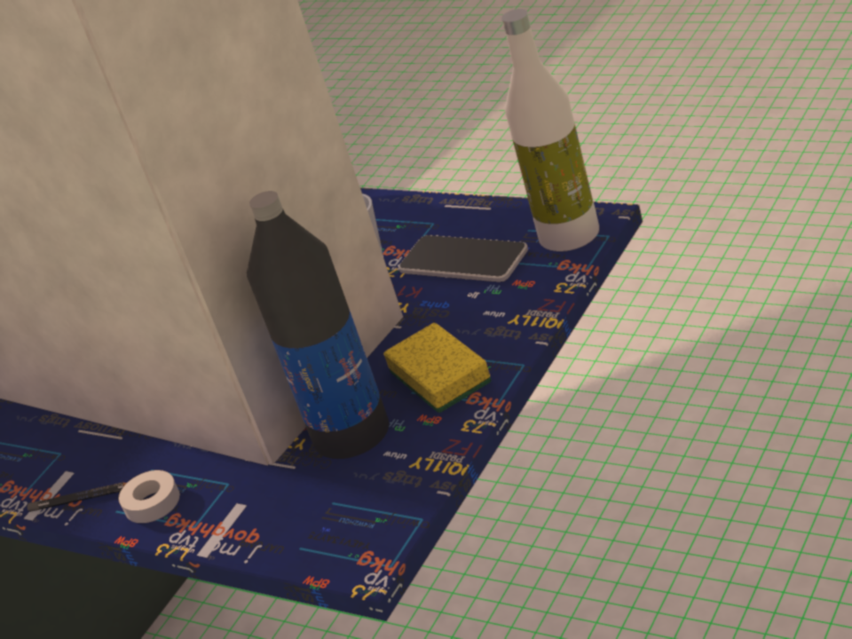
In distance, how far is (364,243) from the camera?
6.098 ft

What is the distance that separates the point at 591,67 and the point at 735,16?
38.2 cm

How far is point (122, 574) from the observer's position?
270.9 cm

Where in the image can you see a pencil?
(75,497)

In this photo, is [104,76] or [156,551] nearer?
[104,76]

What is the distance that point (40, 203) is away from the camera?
169.8 centimetres

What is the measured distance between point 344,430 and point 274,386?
3.76 inches

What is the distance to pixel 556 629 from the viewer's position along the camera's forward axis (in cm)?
253.6

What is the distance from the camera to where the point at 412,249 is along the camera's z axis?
2.041 metres

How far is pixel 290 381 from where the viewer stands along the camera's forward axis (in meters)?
1.714

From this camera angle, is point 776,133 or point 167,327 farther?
point 776,133

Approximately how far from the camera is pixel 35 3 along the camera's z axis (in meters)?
1.491

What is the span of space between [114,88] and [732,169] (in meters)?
2.166

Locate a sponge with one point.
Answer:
[437, 367]

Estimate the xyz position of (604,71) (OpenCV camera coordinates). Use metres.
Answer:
(0.437, -0.607, 3.955)

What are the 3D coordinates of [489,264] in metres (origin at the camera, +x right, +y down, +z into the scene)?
(0.077, -0.068, 1.970)

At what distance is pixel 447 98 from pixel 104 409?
2.291 meters

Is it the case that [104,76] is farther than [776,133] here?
No

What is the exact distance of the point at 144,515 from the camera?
174.8 cm
